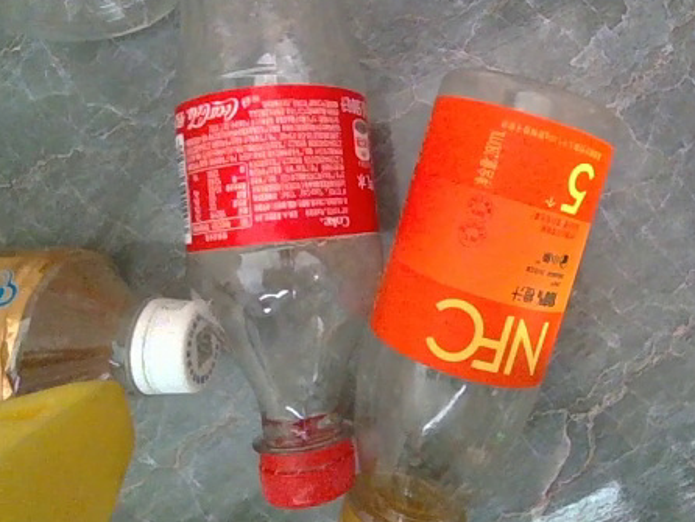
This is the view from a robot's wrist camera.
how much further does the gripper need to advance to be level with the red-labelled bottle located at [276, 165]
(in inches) About 4 inches
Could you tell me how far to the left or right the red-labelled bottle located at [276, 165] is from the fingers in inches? 2 inches to the left
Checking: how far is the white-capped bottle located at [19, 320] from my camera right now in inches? About 7 inches
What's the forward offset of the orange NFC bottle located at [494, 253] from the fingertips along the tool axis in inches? About 3 inches
